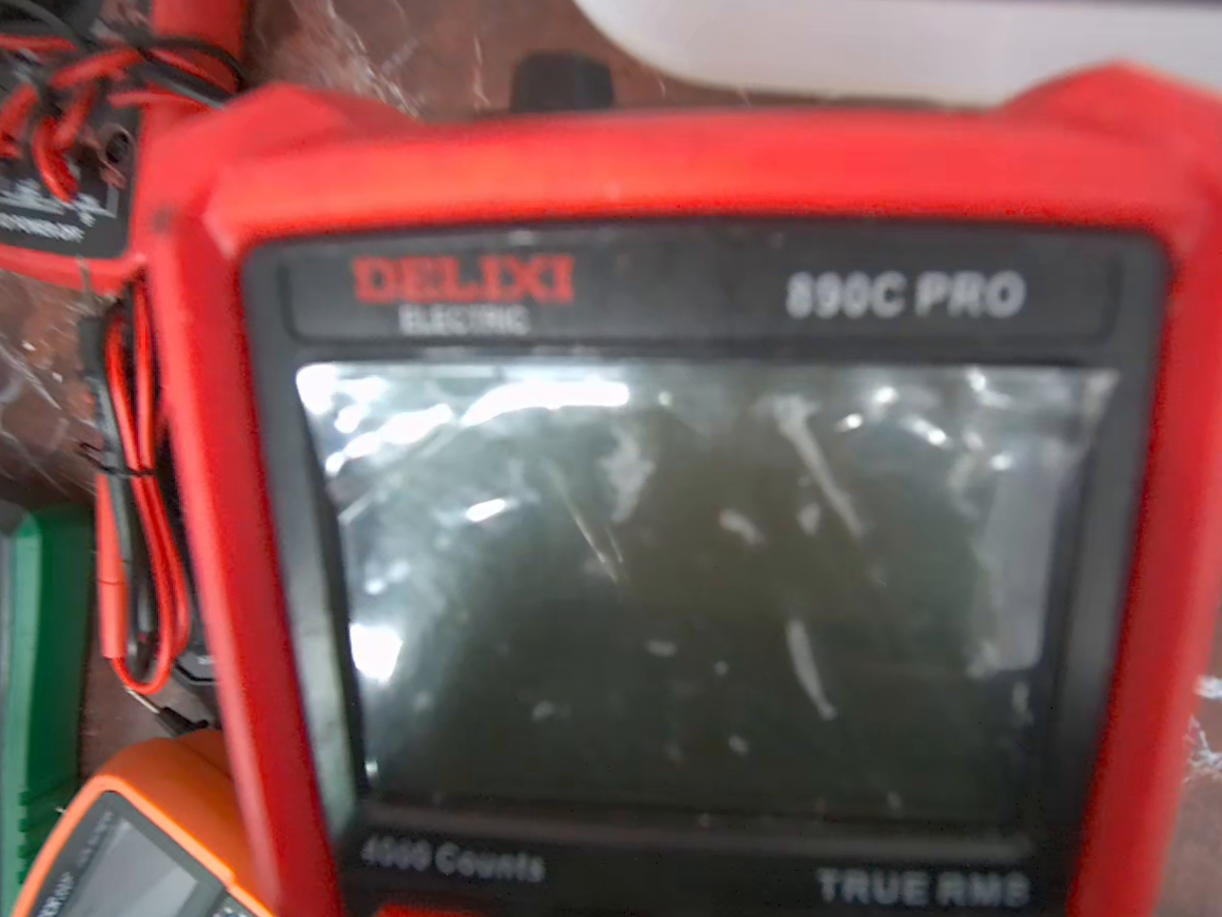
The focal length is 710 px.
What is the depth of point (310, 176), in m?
0.048
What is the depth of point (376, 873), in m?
0.062
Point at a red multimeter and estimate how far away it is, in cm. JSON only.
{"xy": [713, 444], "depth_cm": 5.1}
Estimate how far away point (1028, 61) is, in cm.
10.4
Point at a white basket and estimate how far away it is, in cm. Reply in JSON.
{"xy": [945, 32], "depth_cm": 10.5}
